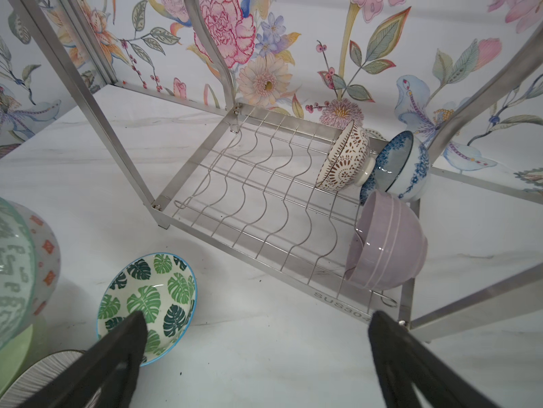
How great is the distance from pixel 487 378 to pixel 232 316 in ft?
1.025

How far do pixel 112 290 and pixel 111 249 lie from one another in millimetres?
113

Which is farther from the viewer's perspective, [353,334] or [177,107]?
[177,107]

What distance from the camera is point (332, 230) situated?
0.395 m

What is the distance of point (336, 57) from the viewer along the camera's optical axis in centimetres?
43.3

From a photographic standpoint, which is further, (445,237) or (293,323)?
(445,237)

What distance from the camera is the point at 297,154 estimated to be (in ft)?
1.595

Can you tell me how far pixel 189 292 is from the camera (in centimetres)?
31.1

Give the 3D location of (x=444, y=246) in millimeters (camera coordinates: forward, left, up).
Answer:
(385, -272, -62)

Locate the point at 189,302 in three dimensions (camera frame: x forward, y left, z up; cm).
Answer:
(30.9, 11.4, -12.6)

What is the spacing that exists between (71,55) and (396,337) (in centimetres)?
91.2

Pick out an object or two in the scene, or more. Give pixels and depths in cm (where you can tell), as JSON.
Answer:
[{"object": "green leaf bowl", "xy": [150, 300], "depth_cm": 32.0}, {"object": "blue floral bowl", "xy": [403, 165]}, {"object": "lilac bowl", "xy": [386, 243], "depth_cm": 24.0}, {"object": "white lattice bowl", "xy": [343, 158], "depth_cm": 32.7}, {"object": "dish rack", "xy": [104, 125], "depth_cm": 23.4}]

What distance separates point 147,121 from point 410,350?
65.3cm

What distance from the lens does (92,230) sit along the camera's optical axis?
1.286ft

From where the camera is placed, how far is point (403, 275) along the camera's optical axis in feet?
0.824

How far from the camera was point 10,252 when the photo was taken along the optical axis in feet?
0.589

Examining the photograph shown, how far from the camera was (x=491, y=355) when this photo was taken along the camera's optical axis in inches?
12.14

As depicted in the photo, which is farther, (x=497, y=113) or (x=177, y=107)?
(x=177, y=107)
